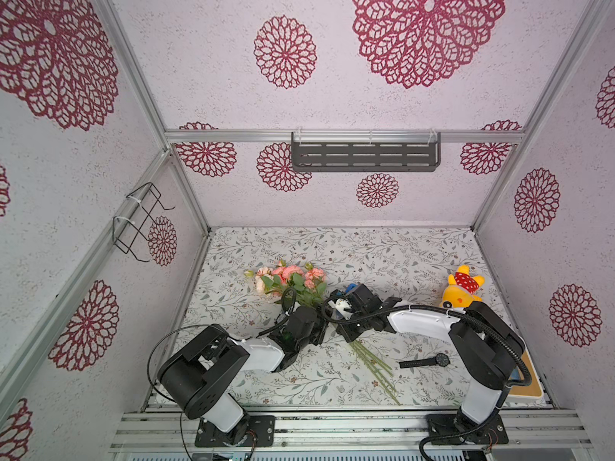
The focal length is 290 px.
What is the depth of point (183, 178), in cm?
105.3
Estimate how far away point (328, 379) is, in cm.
84.4
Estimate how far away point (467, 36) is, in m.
0.76
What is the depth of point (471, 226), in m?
1.27
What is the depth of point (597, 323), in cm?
72.9
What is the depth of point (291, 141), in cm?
91.3
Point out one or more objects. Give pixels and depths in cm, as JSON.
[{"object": "black wristwatch", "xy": [441, 359], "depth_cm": 87.2}, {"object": "wooden lid tissue box", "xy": [532, 392], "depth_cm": 76.2}]
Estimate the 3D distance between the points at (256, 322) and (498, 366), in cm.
71.9
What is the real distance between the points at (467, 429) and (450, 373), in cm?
21.1
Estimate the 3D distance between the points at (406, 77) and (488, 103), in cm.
27.7
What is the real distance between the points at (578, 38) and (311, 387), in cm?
117.8
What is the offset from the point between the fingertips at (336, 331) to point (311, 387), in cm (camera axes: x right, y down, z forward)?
-7.4, 14.2, -7.7
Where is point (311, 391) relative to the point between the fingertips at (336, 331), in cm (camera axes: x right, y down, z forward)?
-7.3, 14.9, -8.9
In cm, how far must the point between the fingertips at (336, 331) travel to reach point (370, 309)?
22.0
